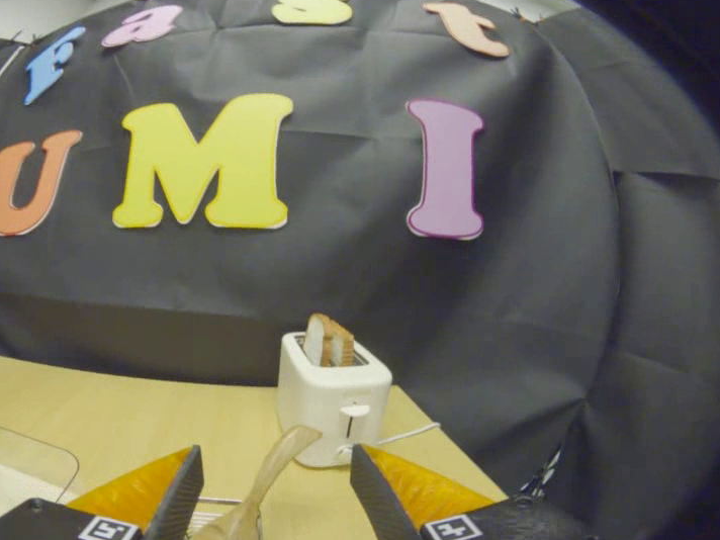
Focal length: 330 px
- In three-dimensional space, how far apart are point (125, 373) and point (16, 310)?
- 367mm.
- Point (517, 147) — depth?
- 597mm.
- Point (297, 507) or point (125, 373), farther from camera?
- Point (125, 373).
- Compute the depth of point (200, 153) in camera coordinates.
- 549mm.
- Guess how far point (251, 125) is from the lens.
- 556mm.
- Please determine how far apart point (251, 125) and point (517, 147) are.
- 523mm.
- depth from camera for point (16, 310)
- 472mm.
